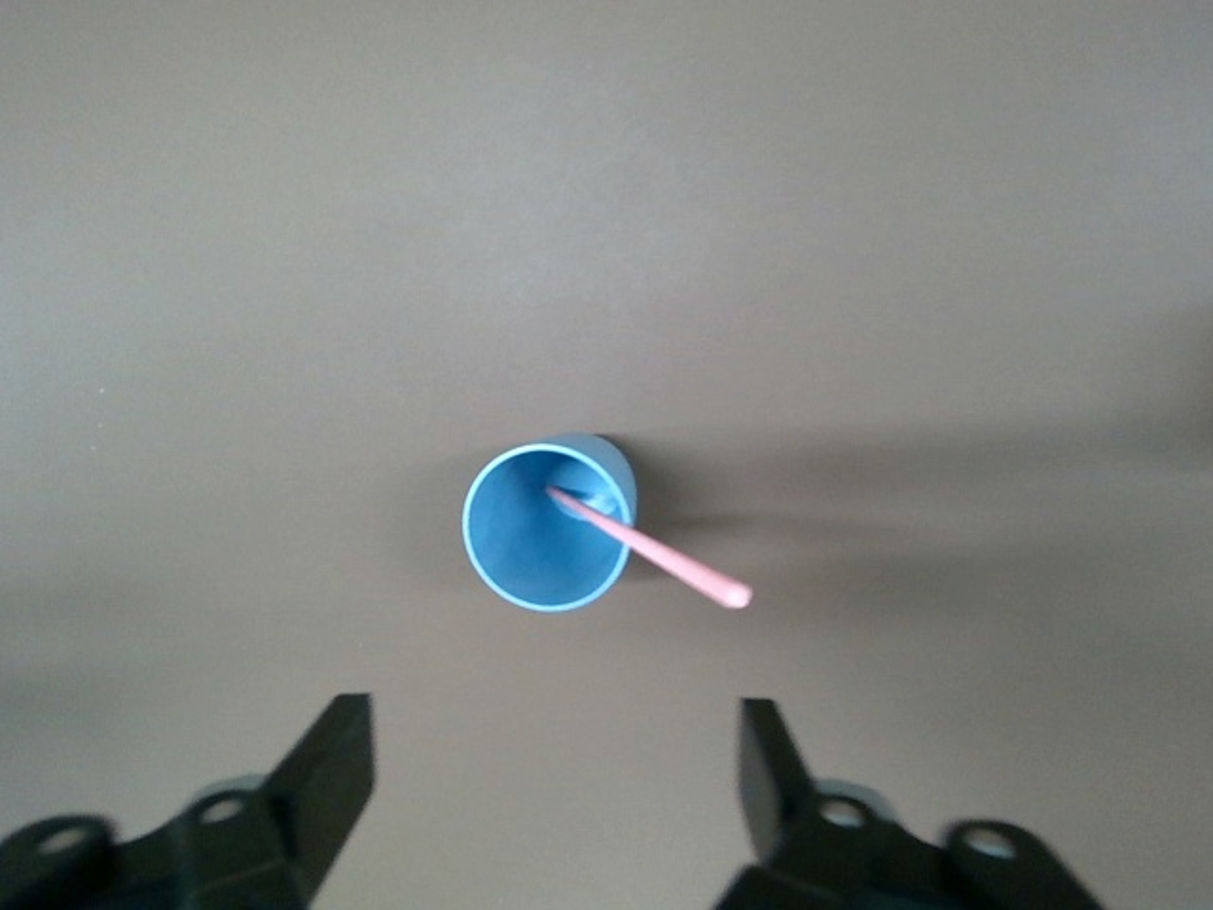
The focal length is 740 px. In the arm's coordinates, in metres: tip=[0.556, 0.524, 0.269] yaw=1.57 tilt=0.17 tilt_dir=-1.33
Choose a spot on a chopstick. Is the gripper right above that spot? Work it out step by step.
Chopstick: at (649, 546)
Spot straight below the gripper: (666, 487)
Offset right in the picture ~ 0.009 m (measured parallel to the ground, though from here the point appears left of the landing spot)
Offset up in the picture ~ 0.014 m (measured parallel to the ground, though from here the point appears below the landing spot)
Picture right, in the arm's axes = (cos(yaw), sin(yaw)) = (cos(1.57), sin(1.57)) = (0.001, 1.000)
Picture up, in the arm's axes = (-sin(yaw), cos(yaw)) = (-1.000, 0.001)
Move = offset right * picture right + offset up * picture up = 0.009 * (0.001, 1.000) + 0.014 * (-1.000, 0.001) = (-0.014, 0.009) m
New position = tip + move = (0.556, 0.524) + (-0.014, 0.009) = (0.542, 0.533) m
Distance to move = sqrt((-0.014)**2 + 0.009**2) = 0.017 m
Lined up (within 0.02 m)? 0.017 < 0.02, so yes
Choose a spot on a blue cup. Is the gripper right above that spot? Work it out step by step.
Blue cup: at (546, 527)
Spot straight below the gripper: (666, 487)
Offset right in the picture ~ -0.065 m
Offset up in the picture ~ -0.019 m
Picture right, in the arm's axes = (cos(yaw), sin(yaw)) = (cos(1.57), sin(1.57)) = (0.001, 1.000)
Picture up, in the arm's axes = (-sin(yaw), cos(yaw)) = (-1.000, 0.001)
Move = offset right * picture right + offset up * picture up = -0.065 * (0.001, 1.000) + (-0.019) * (-1.000, 0.001) = (0.019, -0.065) m
New position = tip + move = (0.556, 0.524) + (0.019, -0.065) = (0.575, 0.459) m
Distance to move = sqrt(0.019**2 + (-0.065)**2) = 0.068 m
Lined up (within 0.02 m)? 0.068 >= 0.02, so no
